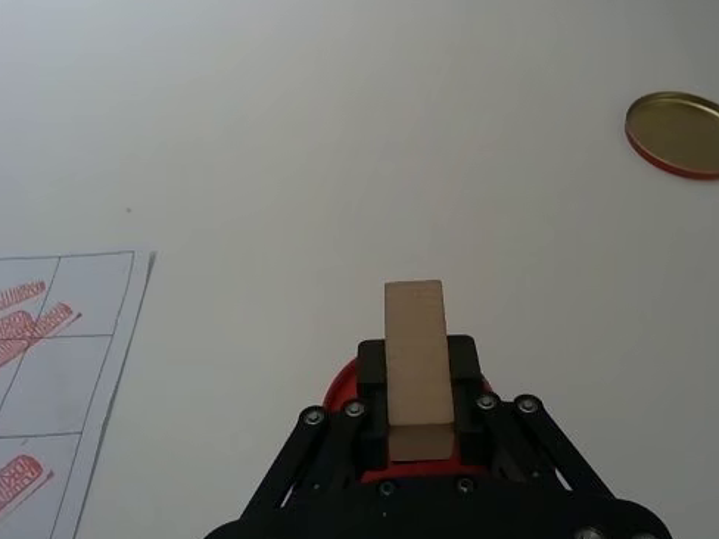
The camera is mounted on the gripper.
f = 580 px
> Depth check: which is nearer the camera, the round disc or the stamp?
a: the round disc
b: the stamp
b
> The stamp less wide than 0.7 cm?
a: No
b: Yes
a
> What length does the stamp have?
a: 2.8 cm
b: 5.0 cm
b
